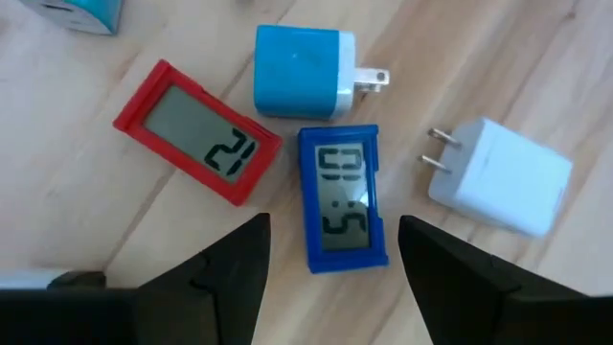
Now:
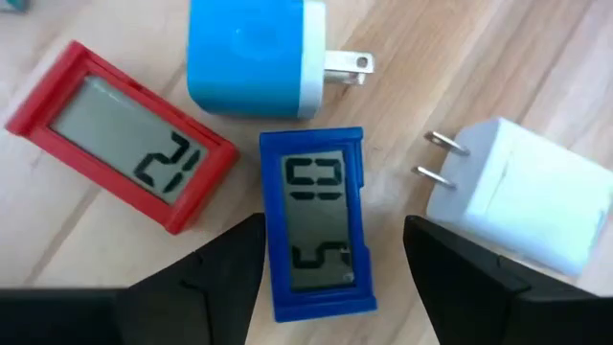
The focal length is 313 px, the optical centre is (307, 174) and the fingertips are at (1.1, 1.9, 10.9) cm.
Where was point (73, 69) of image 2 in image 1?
[160, 81]
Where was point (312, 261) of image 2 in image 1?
[338, 227]
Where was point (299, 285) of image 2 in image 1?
[328, 246]
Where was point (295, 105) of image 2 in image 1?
[330, 109]
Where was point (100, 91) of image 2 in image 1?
[179, 97]
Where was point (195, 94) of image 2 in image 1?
[257, 100]
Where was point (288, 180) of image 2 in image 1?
[320, 165]
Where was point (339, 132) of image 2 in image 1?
[360, 129]
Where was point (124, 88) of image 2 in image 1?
[198, 95]
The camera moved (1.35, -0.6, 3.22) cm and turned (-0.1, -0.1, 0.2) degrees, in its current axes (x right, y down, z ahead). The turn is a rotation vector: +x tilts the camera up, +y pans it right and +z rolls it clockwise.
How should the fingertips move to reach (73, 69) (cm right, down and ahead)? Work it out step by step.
In image 1: (160, 81)
Lens distortion: small
With the camera's turn undone = (160, 81) rotated by (0.1, 0.1, -0.2) degrees = (160, 81)
Disparity in x = 160 - 73 = 87 px
Pixels from centre = 160 - 307 = -147 px
Depth = (focal length * move right - pixels from centre * move ahead) / disparity = (313 * 1.35 - (-147) * 3.22) / 87 = (422.55 - (-473.34)) / 87 = 895.89 / 87 = 10.3 cm
Right of the camera = (x - centre x) * depth / focal length = (73 - 307) * 10.3 / 313 = -7.7 cm
Down from the camera = (y - centre y) * depth / focal length = (69 - 174) * 10.3 / 313 = -3.5 cm
Offset = (right, down, depth) - fingertips = (-7.7, -3.5, 10.3) - (1.1, 1.9, 10.9) = (-8.8, -5.4, -0.6) cm
Between the fingers? no
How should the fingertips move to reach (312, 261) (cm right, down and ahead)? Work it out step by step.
In image 1: (338, 227)
Lens distortion: small
With the camera's turn undone = (338, 227) rotated by (0.1, 0.1, -0.2) degrees = (339, 226)
Disparity in y = 226 - 261 = -35 px
Pixels from centre = 226 - 174 = 52 px
Depth = (focal length * move down - pixels from centre * move ahead) / disparity = (313 * (-0.6) - 52 * 3.22) / (-35) = (-187.8 - 167.44) / (-35) = -355.24 / (-35) = 10.1 cm
Right of the camera = (x - centre x) * depth / focal length = (312 - 307) * 10.1 / 313 = 0.2 cm
Down from the camera = (y - centre y) * depth / focal length = (261 - 174) * 10.1 / 313 = 2.8 cm
Offset = (right, down, depth) - fingertips = (0.2, 2.8, 10.1) - (1.1, 1.9, 10.9) = (-0.9, 0.9, -0.8) cm
Between the fingers? yes
